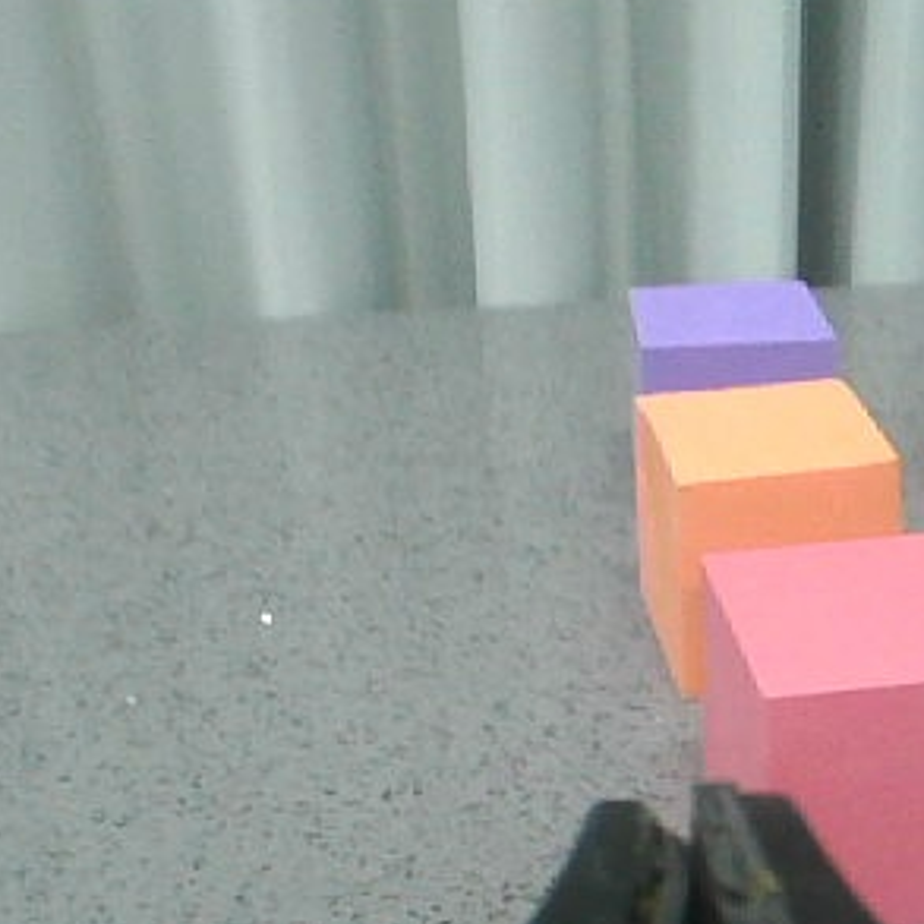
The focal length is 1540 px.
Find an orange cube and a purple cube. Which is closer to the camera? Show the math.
Orange cube: at (748, 468), depth ~ 38.0 cm
Purple cube: at (704, 332), depth ~ 48.0 cm
Depths: 38.0 < 48.0
Closer to the camera: orange cube
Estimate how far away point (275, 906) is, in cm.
33.0
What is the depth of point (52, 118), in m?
0.668
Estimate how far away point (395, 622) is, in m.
0.438
